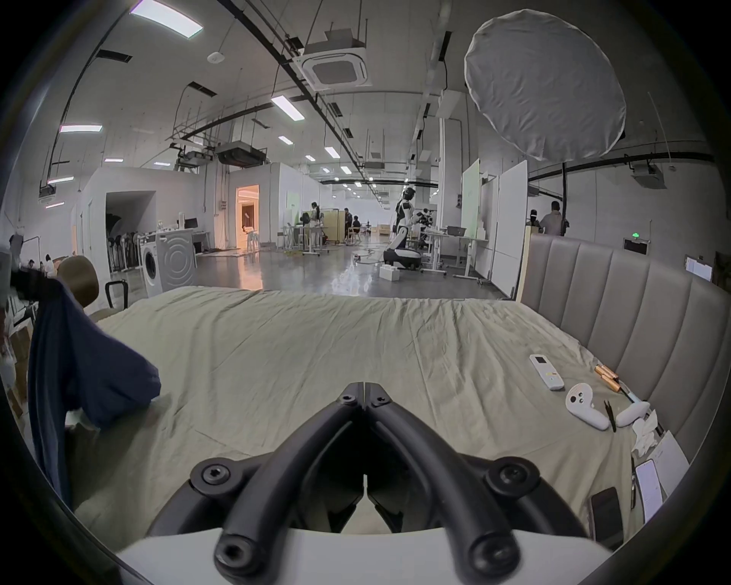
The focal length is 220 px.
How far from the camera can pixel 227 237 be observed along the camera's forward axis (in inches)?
253.56

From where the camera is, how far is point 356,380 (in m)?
0.427

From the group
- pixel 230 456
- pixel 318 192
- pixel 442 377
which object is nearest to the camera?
pixel 230 456

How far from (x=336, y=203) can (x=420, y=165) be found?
10.334ft

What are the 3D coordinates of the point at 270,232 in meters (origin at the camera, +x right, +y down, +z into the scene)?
(-3.096, -1.974, 6.419)

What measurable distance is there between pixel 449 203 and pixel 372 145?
3.808m

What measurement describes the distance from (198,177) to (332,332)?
847.1cm

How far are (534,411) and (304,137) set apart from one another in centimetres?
829.3

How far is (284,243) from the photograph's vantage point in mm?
6317

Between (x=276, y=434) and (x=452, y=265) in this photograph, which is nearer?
(x=276, y=434)

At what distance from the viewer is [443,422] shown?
1.039 feet

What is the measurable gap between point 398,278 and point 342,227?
421.3 centimetres

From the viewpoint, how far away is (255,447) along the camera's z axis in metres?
0.245

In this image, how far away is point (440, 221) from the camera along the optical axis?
5244 millimetres

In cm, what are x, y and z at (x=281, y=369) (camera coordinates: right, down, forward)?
(-18.9, 17.1, 43.9)

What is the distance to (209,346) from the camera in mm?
480

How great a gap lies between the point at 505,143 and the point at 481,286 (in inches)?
224.60

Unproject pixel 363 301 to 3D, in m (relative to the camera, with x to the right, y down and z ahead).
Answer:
(-0.012, 0.034, 0.896)

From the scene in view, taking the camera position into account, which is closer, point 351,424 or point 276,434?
point 351,424

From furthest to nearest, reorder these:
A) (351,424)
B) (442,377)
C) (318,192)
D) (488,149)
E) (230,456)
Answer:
(318,192), (488,149), (442,377), (230,456), (351,424)

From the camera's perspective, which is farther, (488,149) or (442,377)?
(488,149)

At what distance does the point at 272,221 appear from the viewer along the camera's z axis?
6.341 m

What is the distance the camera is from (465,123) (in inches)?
171.54
